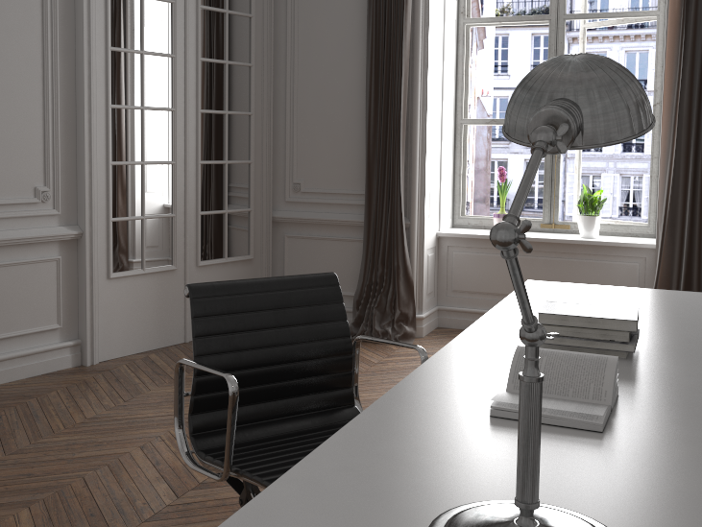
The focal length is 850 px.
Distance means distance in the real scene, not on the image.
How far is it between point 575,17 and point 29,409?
4.30m

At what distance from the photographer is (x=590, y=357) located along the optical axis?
189 cm

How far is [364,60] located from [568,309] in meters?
3.75

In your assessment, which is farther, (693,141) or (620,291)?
(693,141)

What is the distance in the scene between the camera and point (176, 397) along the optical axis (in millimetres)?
2251

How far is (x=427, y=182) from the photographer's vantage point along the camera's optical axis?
5.76 metres

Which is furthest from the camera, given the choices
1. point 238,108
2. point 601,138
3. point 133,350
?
point 238,108

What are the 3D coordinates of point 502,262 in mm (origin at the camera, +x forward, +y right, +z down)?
(5941, 1059, -9)

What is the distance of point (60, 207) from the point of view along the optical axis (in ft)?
15.6

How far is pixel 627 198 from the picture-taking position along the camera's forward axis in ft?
28.3

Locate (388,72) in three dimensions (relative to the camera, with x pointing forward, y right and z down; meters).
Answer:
(5.64, 0.25, -1.28)

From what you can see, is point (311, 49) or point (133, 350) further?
point (311, 49)

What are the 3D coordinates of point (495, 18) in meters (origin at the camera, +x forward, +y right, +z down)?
(6.04, 1.04, -1.77)

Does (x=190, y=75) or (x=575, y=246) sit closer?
(x=190, y=75)

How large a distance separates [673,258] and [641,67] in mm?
3966

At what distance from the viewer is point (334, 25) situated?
5.81 m

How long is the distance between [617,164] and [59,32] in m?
5.89

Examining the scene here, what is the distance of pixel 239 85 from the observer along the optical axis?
572 centimetres

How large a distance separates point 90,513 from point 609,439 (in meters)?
2.05

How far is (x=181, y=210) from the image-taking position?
542 centimetres

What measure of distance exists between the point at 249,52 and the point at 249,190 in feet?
3.12

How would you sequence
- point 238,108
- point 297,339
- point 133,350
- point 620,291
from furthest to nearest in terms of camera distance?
point 238,108 > point 133,350 > point 620,291 > point 297,339

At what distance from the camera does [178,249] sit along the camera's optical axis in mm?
5431
